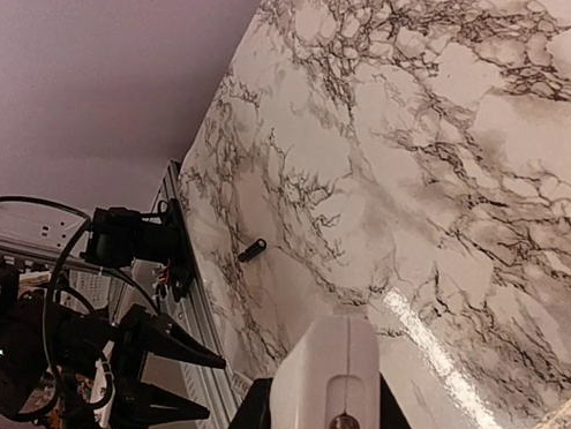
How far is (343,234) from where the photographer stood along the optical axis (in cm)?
31.2

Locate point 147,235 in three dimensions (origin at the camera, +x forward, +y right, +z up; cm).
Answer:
(58.1, -21.0, -3.4)

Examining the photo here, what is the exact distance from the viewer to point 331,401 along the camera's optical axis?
64mm

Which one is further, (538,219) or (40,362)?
(40,362)

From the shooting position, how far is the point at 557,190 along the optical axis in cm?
17.4

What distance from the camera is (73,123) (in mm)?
656

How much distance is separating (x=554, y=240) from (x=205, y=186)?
48.9 centimetres

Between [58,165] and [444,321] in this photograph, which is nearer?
[444,321]

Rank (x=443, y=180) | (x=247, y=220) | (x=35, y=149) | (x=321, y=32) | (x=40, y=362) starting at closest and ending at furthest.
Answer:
(x=443, y=180), (x=40, y=362), (x=321, y=32), (x=247, y=220), (x=35, y=149)

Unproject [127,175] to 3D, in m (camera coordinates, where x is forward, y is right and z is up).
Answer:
(0.762, -0.321, 0.075)

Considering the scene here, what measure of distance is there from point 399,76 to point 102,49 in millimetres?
543

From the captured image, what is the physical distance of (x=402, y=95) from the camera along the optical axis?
28.5 centimetres

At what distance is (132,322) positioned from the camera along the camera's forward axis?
12.34 inches

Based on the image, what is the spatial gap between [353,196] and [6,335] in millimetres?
303

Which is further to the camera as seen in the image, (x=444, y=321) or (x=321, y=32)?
(x=321, y=32)

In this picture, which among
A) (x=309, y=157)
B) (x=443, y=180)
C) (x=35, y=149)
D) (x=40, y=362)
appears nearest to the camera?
(x=443, y=180)

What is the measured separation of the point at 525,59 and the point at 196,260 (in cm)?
47.5

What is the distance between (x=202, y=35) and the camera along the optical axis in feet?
2.117

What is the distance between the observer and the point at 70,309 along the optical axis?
0.326 metres

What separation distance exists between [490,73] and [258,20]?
0.438m

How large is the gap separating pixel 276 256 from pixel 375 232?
129 mm

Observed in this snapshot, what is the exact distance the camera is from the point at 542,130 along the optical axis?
186 mm

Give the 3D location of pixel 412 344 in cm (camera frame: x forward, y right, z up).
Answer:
(23.6, 8.0, -8.4)
